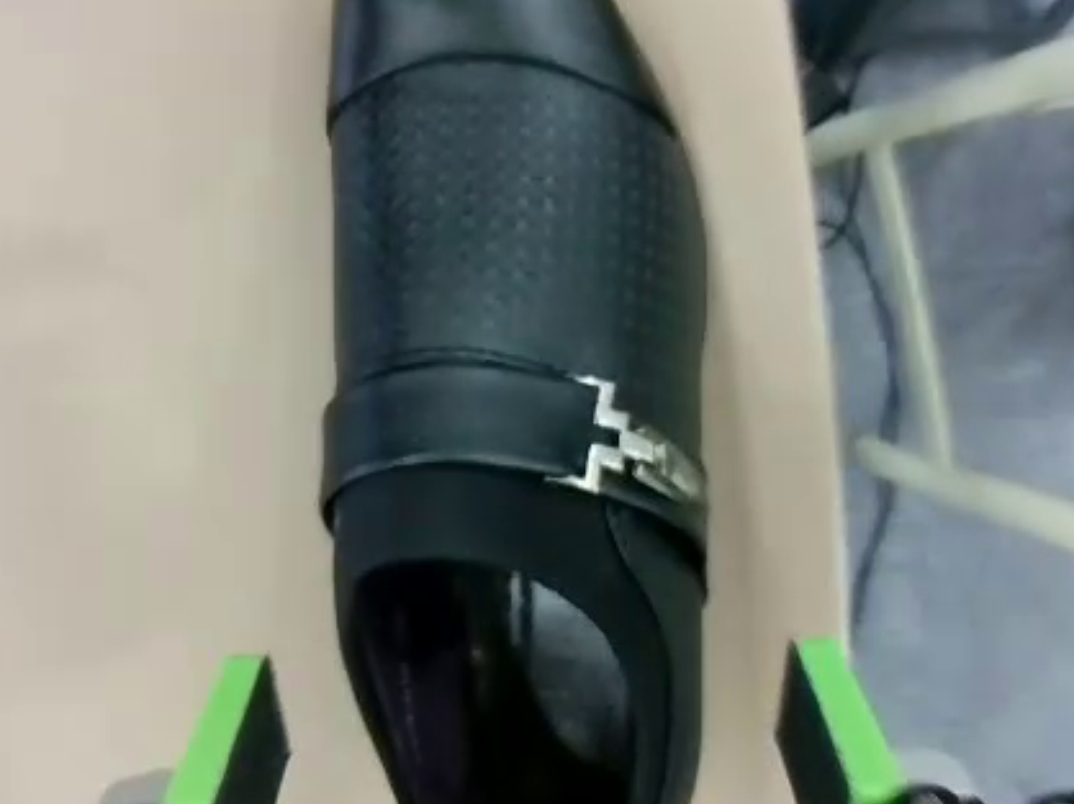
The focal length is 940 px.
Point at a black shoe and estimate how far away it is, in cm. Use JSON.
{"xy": [512, 479], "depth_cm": 17.3}
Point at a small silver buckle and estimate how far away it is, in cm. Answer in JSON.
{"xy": [638, 453], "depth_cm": 18.5}
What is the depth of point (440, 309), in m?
0.193
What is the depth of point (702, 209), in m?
0.242
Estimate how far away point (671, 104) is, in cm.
23.9
